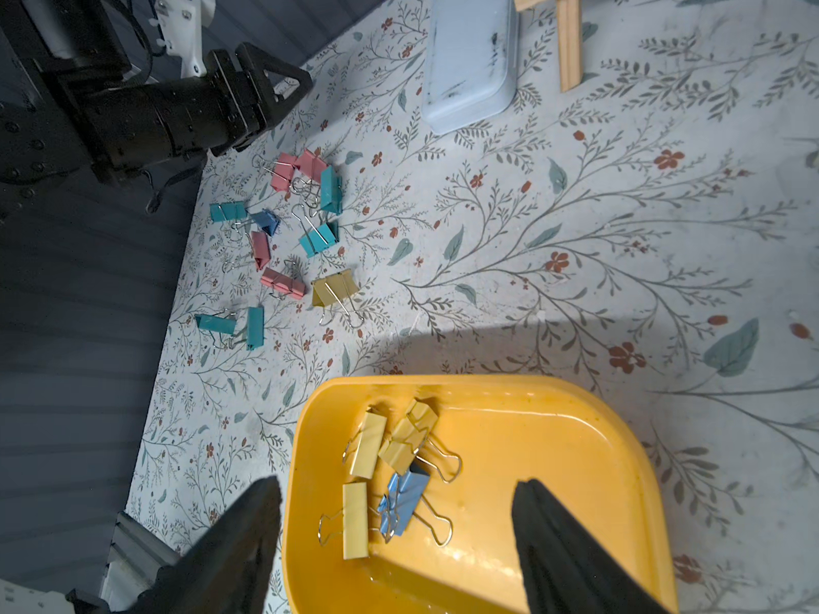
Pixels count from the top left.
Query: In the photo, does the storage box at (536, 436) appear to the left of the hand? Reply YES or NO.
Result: NO
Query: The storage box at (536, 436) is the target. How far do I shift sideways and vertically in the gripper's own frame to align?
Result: right: 3.6 inches, then down: 3.7 inches
